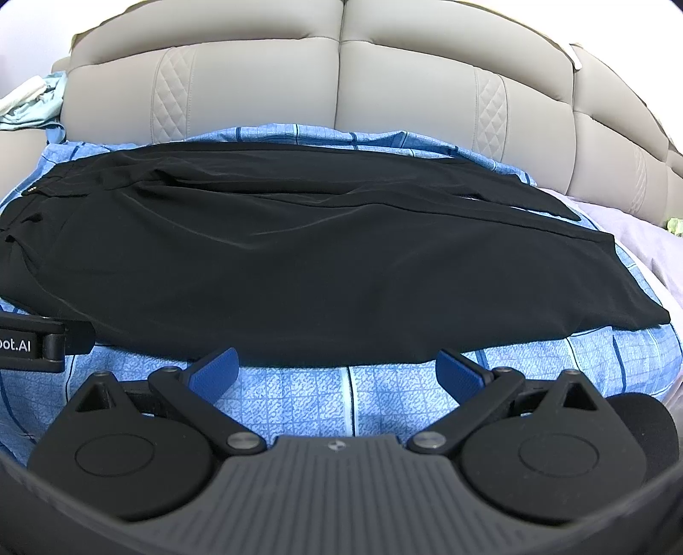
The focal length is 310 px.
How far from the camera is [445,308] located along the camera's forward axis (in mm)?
249

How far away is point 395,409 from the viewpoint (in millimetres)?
185

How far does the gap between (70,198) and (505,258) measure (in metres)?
0.529

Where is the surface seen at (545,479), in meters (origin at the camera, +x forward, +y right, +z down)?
(0.038, 0.037, 0.037)

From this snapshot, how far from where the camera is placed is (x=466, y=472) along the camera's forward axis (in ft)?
0.149

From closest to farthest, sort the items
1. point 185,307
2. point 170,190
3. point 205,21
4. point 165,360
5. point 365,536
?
point 365,536, point 165,360, point 185,307, point 170,190, point 205,21

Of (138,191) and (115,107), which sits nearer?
(138,191)

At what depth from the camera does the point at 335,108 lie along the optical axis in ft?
1.846

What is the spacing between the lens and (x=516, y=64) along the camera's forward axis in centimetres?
51.2

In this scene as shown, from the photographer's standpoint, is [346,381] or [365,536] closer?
[365,536]

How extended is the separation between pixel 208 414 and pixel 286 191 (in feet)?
0.975

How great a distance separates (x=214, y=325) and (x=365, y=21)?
0.633 metres

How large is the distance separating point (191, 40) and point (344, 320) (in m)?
0.663

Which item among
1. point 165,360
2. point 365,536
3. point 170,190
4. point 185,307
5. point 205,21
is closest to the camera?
point 365,536

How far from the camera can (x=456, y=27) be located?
0.483m

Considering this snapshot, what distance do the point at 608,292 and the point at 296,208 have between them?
0.384 m

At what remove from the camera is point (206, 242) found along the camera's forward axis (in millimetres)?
258

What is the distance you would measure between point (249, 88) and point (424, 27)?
14.79 inches

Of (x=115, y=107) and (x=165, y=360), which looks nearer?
(x=165, y=360)

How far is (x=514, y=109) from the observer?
536 mm

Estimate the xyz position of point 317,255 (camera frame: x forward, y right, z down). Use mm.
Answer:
(266, -17, -13)

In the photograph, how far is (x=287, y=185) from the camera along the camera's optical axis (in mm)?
335

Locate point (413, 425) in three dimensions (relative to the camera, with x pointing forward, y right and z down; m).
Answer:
(0.176, 0.046, 0.094)
